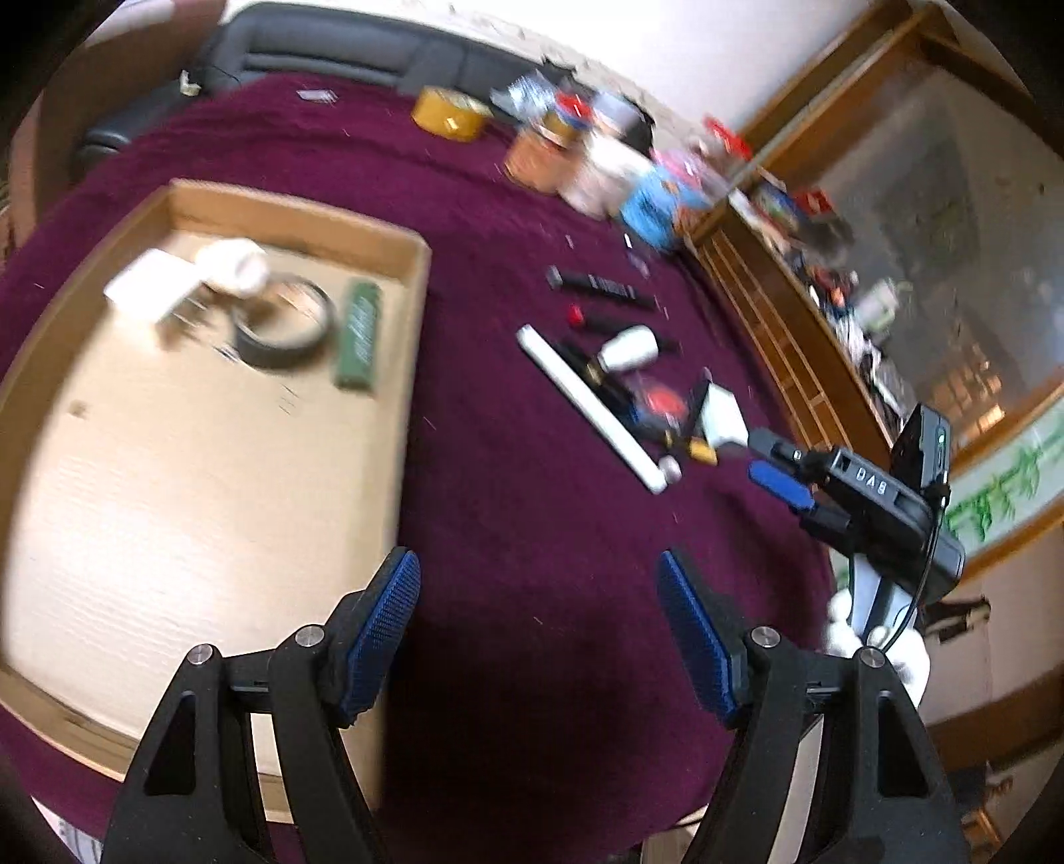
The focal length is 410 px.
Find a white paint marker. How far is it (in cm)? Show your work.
Location: (533, 343)
Endpoints: (521, 329), (664, 489)
Size in the image = √((664 - 521)² + (489 - 329)²) = 215 px
Physical size ≈ 15.1 cm
Depth = focal length × physical size / size in the image = 410 × 15.1 / 215 = 28.8 cm
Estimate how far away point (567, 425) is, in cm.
27.3
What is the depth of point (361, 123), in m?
0.357
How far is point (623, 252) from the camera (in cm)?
48.2
